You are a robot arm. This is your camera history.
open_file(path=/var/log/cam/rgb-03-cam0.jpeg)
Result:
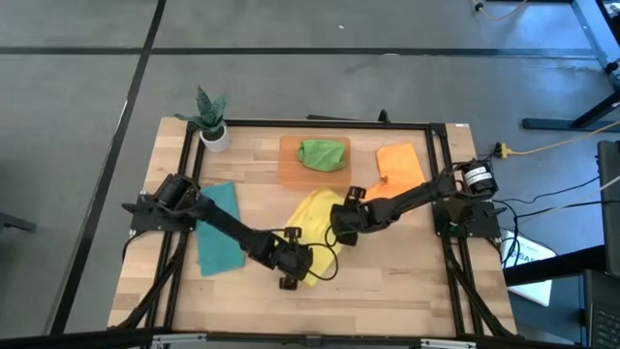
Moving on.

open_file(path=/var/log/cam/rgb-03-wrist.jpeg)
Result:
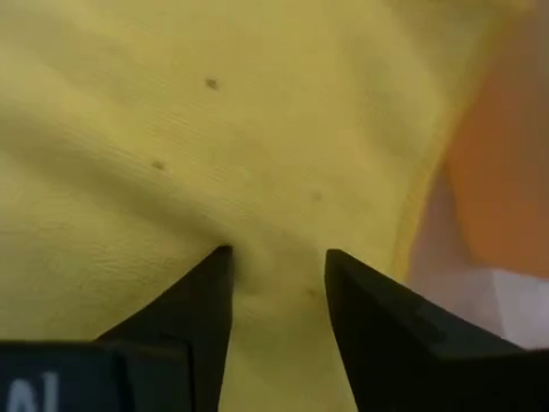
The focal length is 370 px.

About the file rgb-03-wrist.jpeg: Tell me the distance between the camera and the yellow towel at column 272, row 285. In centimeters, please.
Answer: 11.7
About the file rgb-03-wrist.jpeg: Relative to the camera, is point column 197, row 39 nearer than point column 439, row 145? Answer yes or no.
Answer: Yes
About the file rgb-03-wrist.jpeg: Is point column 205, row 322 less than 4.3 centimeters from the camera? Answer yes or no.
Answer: No
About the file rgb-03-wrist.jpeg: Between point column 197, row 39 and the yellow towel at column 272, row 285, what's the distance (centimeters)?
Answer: 8.0
